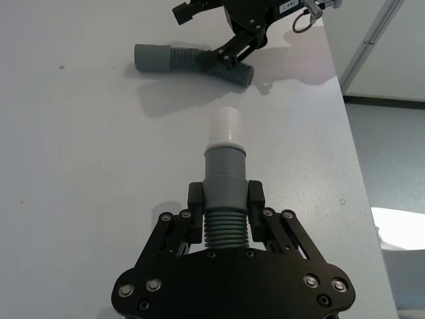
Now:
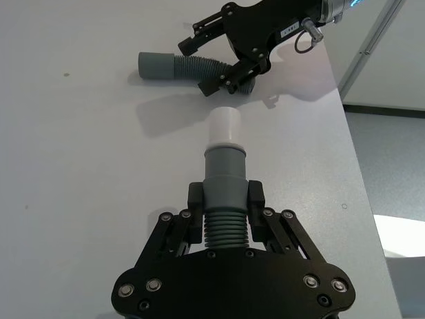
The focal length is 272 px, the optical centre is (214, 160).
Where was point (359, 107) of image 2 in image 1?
[361, 98]
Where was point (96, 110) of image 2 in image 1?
[91, 104]
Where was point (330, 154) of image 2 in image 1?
[330, 149]
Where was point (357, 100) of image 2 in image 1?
[359, 92]
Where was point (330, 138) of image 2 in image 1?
[329, 132]
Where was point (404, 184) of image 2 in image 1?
[406, 177]
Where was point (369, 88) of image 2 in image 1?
[373, 79]
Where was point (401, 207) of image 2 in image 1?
[403, 199]
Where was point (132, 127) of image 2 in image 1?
[128, 122]
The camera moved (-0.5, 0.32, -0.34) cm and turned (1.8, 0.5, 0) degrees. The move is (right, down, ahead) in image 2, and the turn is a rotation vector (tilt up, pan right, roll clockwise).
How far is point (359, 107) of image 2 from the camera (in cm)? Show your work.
Match in image 1: (361, 98)
Lens distortion: small
Corrected for the turn = (361, 98) rotated by (-1.8, -0.5, 0) degrees = (357, 107)
Parallax in x = 357 - 359 = -2 px, too small to triangulate
Depth by eye ≈ 129.8 cm
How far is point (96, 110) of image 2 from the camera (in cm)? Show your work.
Match in image 1: (91, 104)
Lens distortion: small
Corrected for the turn = (91, 104) rotated by (-1.8, -0.5, 0) degrees = (89, 113)
Parallax in x = 89 - 96 = -7 px, too small to triangulate
Depth by eye ≈ 25.9 cm
